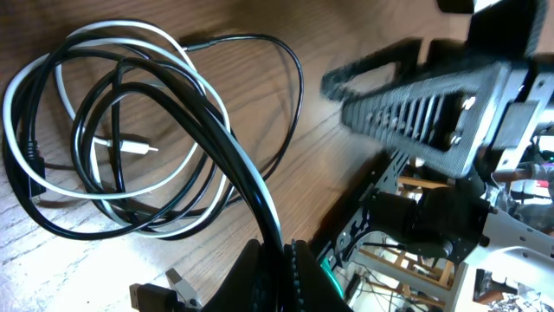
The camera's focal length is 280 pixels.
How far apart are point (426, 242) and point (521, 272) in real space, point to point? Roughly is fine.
About 10 cm apart.
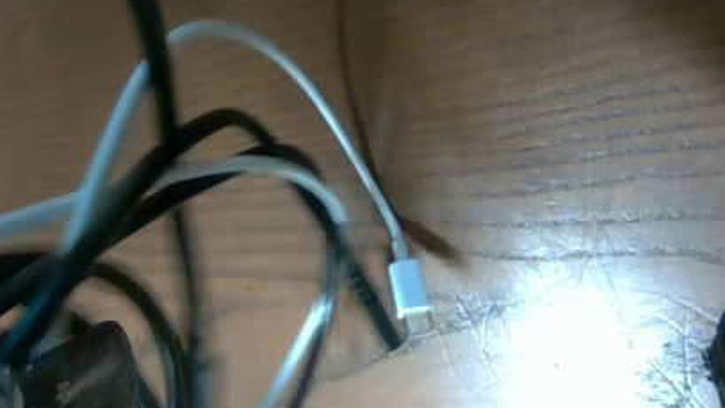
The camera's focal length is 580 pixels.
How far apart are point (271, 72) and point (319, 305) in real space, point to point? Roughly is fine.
About 8 cm apart.
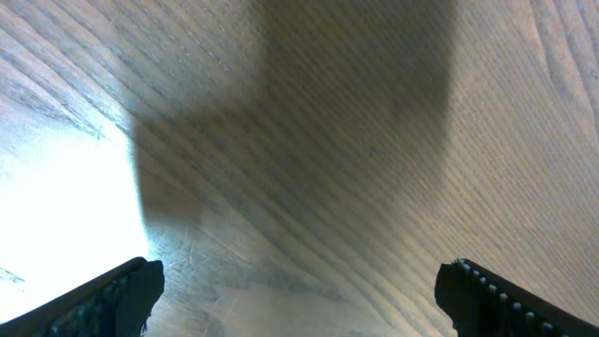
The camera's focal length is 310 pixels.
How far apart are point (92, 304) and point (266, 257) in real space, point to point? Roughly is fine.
About 9 cm apart.
